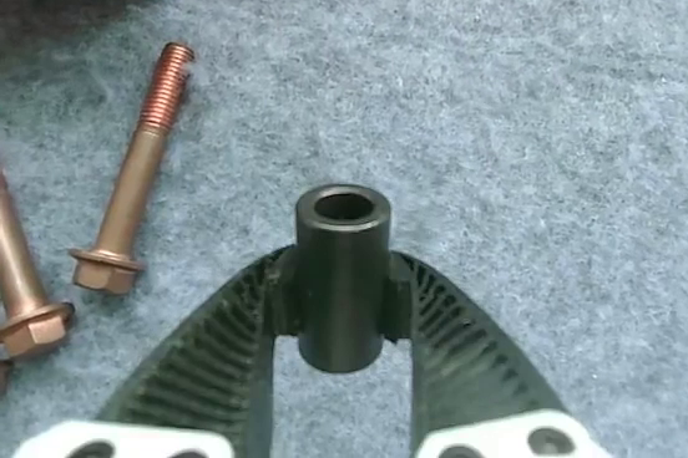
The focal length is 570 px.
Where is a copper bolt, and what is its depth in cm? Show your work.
Pixel: (106, 268)
Endpoints: (93, 289), (181, 97)
Size in the image = √((181 − 93)² + (289 − 97)²) = 211 px
Real size ≈ 6.0 cm
Distance from the camera = focal length × real size ÷ size in the image = 570 × 6.0 ÷ 211 = 16.2 cm
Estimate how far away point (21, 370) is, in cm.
15.7
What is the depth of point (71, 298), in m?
0.161
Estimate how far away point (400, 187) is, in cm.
17.4
